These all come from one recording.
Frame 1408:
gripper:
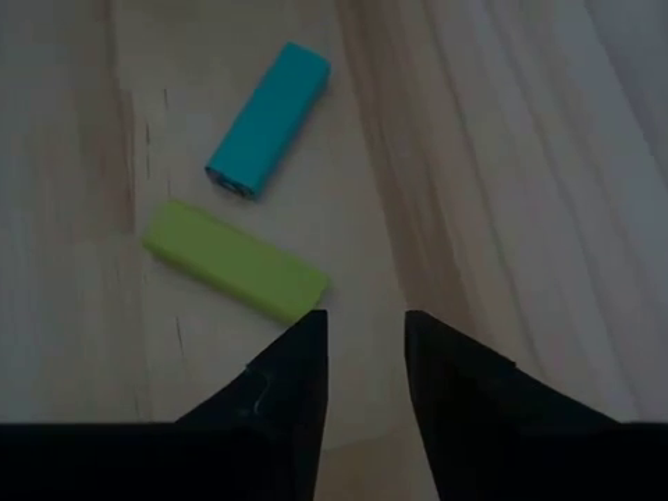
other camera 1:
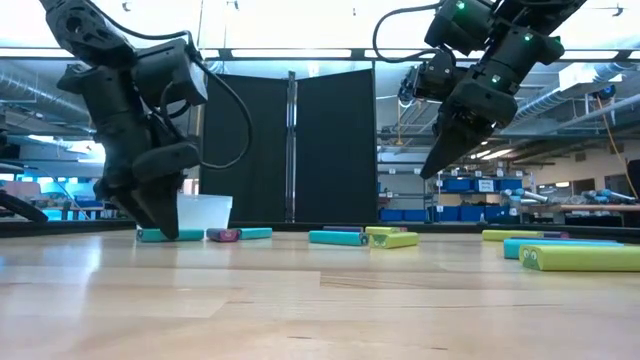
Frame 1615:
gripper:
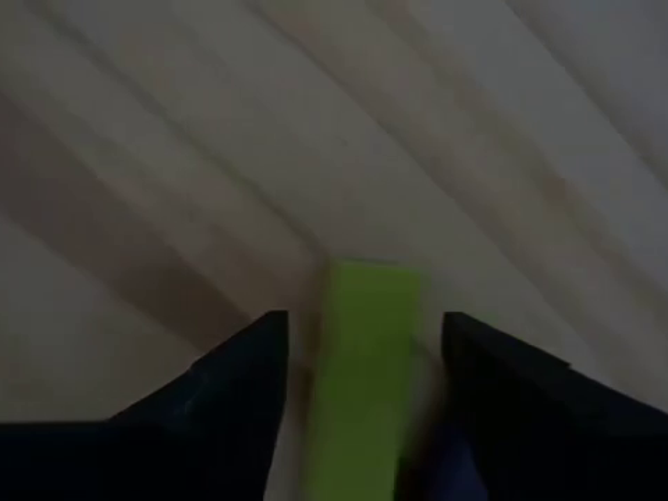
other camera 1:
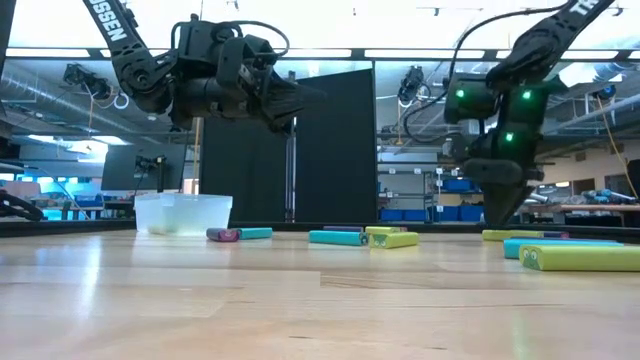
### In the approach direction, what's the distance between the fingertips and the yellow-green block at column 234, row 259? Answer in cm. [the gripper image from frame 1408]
7.3 cm.

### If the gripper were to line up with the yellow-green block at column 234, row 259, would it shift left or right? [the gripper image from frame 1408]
Left.

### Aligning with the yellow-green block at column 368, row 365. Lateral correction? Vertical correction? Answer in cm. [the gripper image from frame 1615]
Right by 0.1 cm and down by 1.1 cm.

